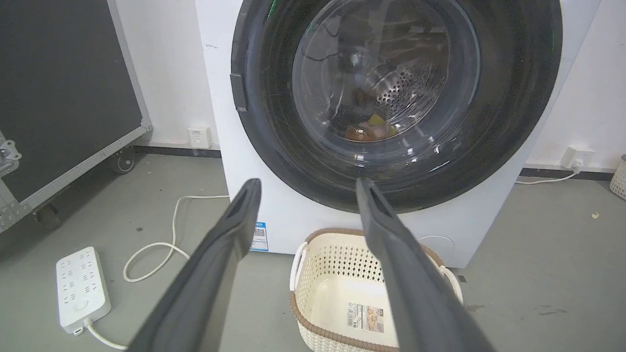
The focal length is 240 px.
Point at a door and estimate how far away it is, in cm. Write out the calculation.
Pixel: (508, 98)
Opposite edges: (235, 106), (545, 106)
Size in pixels = 545 - 235 = 310 px
True size ~ 48.4 cm
Depth = focal length * true size / size in pixels = 240 * 48.4 / 310 = 37.5 cm
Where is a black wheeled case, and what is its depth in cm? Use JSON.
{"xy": [58, 88], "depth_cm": 68.3}
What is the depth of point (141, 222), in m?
0.794
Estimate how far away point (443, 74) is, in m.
0.402
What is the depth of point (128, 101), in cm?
97.0
